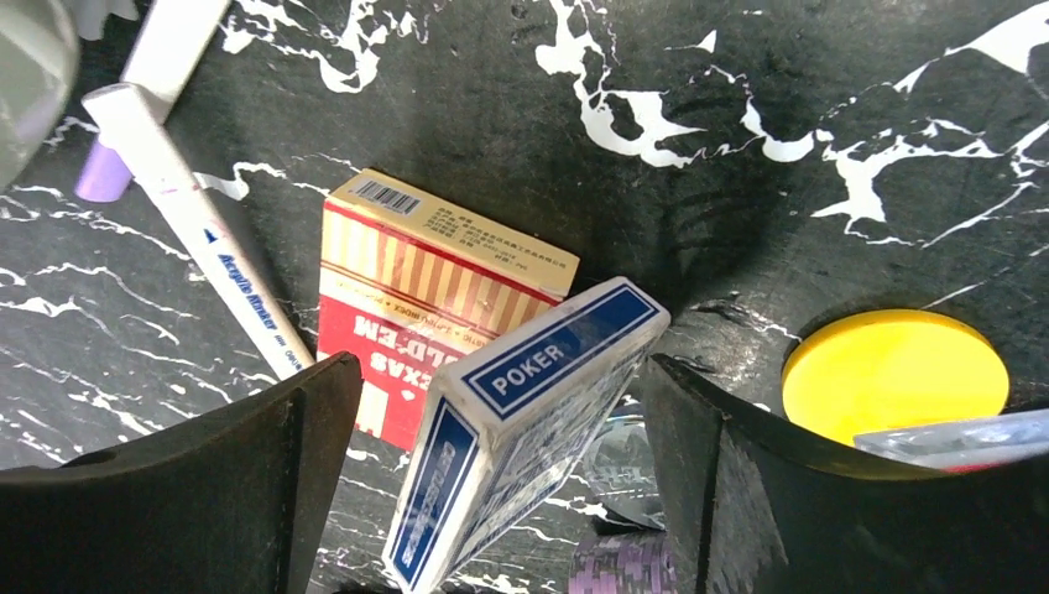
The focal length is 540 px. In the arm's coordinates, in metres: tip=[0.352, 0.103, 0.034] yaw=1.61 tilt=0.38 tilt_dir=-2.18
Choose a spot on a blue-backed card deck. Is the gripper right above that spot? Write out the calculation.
Blue-backed card deck: pixel (522, 399)
Spot straight below the gripper: (497, 365)
Offset right in the picture ≈ 0.018 m
Offset up in the picture ≈ 0.026 m, ignoring height (the point only appears below the landing spot because of the viewpoint)
Picture right, in the arm's axes = (cos(yaw), sin(yaw)) = (cos(1.61), sin(1.61)) = (-0.039, 0.999)
Picture up, in the arm's axes = (-sin(yaw), cos(yaw)) = (-0.999, -0.039)
Move = offset right × picture right + offset up × picture up = 0.018 × (-0.039, 0.999) + 0.026 × (-0.999, -0.039) = (-0.027, 0.017) m
Goal = tip + move = (0.352, 0.103) + (-0.027, 0.017) = (0.325, 0.120) m
Distance to move = √((-0.027)² + 0.017²) = 0.032 m
Lined up (within 0.02 m)? 0.032 ≥ 0.02, so no
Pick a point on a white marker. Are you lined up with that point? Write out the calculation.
White marker: pixel (118, 108)
Spot straight below the gripper: (497, 365)
Offset right in the picture ≈ -0.100 m
Offset up in the picture ≈ 0.062 m
Picture right, in the arm's axes = (cos(yaw), sin(yaw)) = (cos(1.61), sin(1.61)) = (-0.039, 0.999)
Picture up, in the arm's axes = (-sin(yaw), cos(yaw)) = (-0.999, -0.039)
Move = offset right × picture right + offset up × picture up = -0.100 × (-0.039, 0.999) + 0.062 × (-0.999, -0.039) = (-0.058, -0.102) m
Goal = tip + move = (0.352, 0.103) + (-0.058, -0.102) = (0.294, 0.001) m
Distance to move = √((-0.058)² + (-0.102)²) = 0.117 m
Lined up (within 0.02 m)? 0.117 ≥ 0.02, so no
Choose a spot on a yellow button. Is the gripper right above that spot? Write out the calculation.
Yellow button: pixel (893, 370)
Spot straight below the gripper: (497, 365)
Offset right in the picture ≈ 0.099 m
Offset up in the picture ≈ 0.009 m
Picture right, in the arm's axes = (cos(yaw), sin(yaw)) = (cos(1.61), sin(1.61)) = (-0.039, 0.999)
Picture up, in the arm's axes = (-sin(yaw), cos(yaw)) = (-0.999, -0.039)
Move = offset right × picture right + offset up × picture up = 0.099 × (-0.039, 0.999) + 0.009 × (-0.999, -0.039) = (-0.013, 0.099) m
Goal = tip + move = (0.352, 0.103) + (-0.013, 0.099) = (0.339, 0.202) m
Distance to move = √((-0.013)² + 0.099²) = 0.100 m
Lined up (within 0.02 m)? 0.100 ≥ 0.02, so no
